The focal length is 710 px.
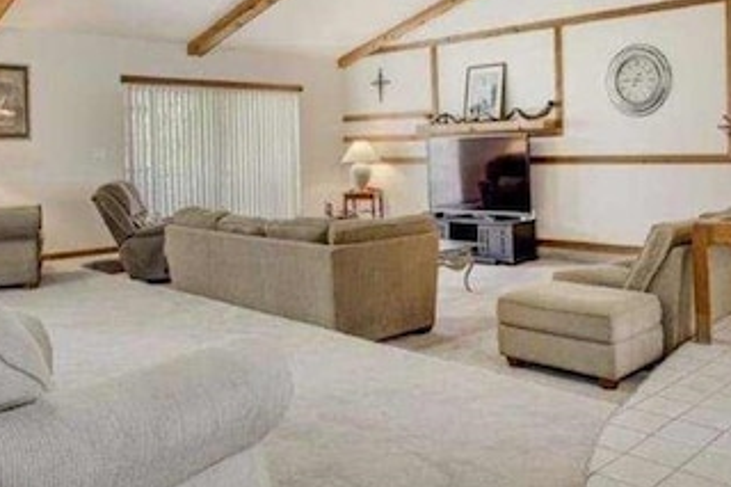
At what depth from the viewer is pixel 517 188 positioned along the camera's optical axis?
763 centimetres

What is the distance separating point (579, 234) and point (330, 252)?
3.97 m

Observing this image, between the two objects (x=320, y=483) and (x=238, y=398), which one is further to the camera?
(x=320, y=483)

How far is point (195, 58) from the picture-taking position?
8.84 metres

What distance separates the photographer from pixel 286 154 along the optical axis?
968cm

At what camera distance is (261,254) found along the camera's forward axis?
5083 mm

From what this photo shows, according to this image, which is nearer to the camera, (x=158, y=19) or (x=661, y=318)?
(x=661, y=318)

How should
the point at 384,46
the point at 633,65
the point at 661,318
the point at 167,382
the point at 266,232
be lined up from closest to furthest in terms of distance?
the point at 167,382 → the point at 661,318 → the point at 266,232 → the point at 633,65 → the point at 384,46

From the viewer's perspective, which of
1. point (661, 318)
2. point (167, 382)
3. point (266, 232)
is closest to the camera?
point (167, 382)

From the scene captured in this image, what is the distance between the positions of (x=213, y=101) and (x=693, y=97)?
5657 mm

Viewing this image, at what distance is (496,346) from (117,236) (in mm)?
4048

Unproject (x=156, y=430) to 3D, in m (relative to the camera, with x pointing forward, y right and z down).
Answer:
(1.64, -0.42, 0.38)

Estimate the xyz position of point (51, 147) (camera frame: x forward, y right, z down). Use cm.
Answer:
(807, -325, -106)

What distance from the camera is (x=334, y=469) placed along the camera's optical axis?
274 centimetres

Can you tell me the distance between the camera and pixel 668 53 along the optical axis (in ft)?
21.3

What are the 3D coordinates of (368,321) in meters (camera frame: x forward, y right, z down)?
(4.58, 0.04, 0.47)

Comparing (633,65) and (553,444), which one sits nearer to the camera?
(553,444)

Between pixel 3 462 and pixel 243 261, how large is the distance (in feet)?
12.7

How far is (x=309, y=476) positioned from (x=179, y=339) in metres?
2.23

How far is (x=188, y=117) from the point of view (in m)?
8.90

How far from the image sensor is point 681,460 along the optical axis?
253 centimetres

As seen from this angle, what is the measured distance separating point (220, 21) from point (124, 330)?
4370 mm

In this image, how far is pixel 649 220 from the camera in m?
6.87
